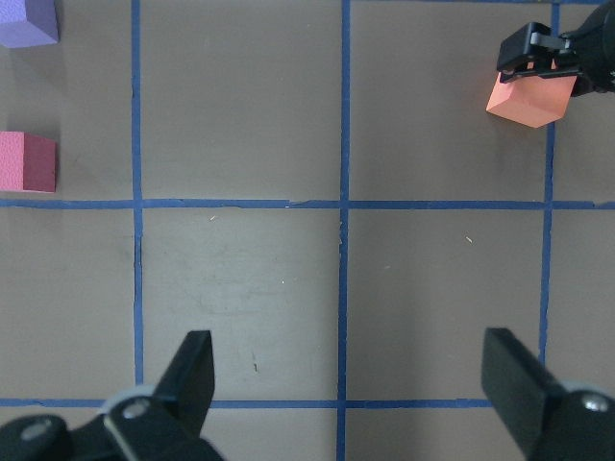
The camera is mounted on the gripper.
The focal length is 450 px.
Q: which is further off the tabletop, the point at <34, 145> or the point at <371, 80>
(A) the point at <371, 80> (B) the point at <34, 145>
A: (B)
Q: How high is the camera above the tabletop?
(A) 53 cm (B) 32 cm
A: (A)
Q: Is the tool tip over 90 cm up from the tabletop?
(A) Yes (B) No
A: (B)
